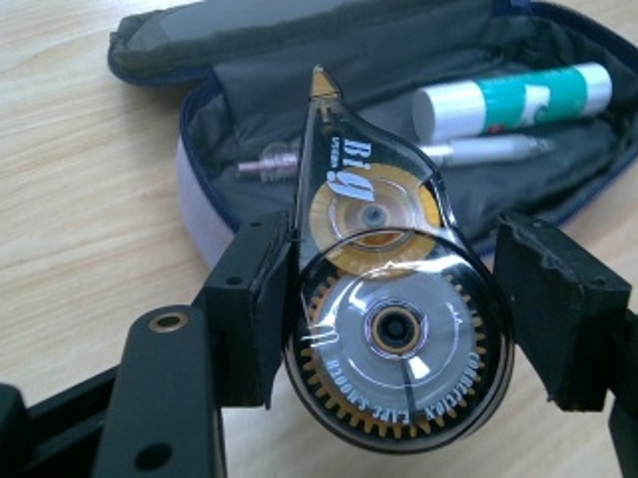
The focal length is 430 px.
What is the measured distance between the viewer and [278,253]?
0.091 meters

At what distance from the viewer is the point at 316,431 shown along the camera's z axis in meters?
0.145

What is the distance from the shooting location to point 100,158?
0.205 meters

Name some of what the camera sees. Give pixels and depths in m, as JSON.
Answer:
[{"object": "slim silver pen", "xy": [481, 152], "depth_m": 0.192}, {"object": "green label", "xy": [511, 96], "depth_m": 0.193}]

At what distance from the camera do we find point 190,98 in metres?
0.174

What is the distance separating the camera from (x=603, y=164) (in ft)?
0.612

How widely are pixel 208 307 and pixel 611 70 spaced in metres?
0.231

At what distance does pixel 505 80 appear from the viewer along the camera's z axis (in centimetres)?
19.7

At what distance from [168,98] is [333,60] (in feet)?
0.290

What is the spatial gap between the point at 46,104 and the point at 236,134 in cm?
10.2

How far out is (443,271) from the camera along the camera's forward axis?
0.091 m

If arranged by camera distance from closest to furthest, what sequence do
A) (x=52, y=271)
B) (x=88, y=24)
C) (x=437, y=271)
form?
(x=437, y=271) → (x=52, y=271) → (x=88, y=24)

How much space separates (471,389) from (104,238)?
6.13 inches

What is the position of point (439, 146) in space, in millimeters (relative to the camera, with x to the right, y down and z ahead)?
(55, -42, 192)

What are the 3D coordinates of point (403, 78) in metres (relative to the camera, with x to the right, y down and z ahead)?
(0.044, -0.084, 0.223)

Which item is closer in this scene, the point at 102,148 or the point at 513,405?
the point at 513,405

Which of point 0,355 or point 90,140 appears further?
point 90,140

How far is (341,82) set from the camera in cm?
21.0
